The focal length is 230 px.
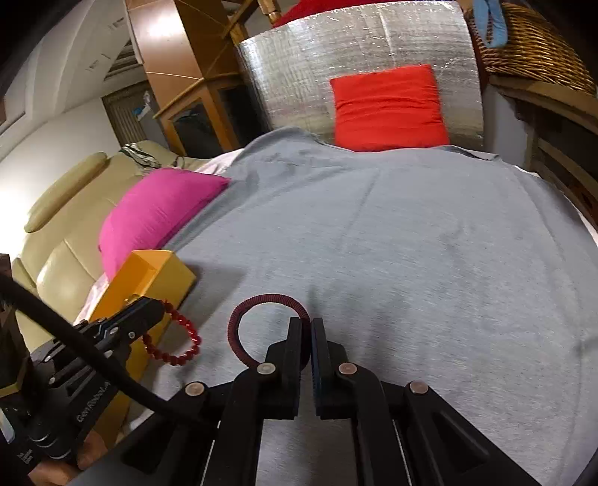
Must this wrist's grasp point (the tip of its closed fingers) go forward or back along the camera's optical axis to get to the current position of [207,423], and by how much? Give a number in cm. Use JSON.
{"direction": "back", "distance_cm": 7.3}

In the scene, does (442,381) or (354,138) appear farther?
(354,138)

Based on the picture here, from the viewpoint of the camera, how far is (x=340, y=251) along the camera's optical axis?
29.3 centimetres

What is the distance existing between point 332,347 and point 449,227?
268 mm

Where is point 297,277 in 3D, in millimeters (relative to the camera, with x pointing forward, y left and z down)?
(284, 6, 17)

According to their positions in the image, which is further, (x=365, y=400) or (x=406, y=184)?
(x=406, y=184)

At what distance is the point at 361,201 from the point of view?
0.371 metres

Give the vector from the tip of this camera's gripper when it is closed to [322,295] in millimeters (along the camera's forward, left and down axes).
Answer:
(121, -21, -2)

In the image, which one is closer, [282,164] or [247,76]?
[282,164]

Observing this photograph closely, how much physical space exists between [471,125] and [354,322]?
3.033 ft

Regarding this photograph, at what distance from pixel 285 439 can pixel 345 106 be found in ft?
3.030

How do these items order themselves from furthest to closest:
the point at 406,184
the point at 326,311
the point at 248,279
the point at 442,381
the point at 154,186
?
the point at 154,186 > the point at 406,184 > the point at 248,279 > the point at 326,311 > the point at 442,381

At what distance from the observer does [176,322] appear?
0.966 feet

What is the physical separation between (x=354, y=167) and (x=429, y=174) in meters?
0.181

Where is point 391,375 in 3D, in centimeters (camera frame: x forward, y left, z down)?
(16.6, -7.4, 9.2)

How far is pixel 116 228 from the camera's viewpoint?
1.459ft

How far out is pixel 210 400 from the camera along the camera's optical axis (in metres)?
0.065

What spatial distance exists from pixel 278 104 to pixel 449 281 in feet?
3.430

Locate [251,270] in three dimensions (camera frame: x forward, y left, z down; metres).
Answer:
(0.329, 0.074, 0.009)

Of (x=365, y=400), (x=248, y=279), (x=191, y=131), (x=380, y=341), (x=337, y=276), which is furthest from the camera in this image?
(x=191, y=131)

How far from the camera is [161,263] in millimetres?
364

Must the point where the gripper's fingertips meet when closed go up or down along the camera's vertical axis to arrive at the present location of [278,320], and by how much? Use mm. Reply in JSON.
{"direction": "down", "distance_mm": 25}

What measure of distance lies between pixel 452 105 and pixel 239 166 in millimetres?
814

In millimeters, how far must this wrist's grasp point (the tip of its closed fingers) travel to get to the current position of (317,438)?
103

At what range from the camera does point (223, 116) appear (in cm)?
81.7

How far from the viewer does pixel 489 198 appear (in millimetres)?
284

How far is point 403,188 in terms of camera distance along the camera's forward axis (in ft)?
1.216
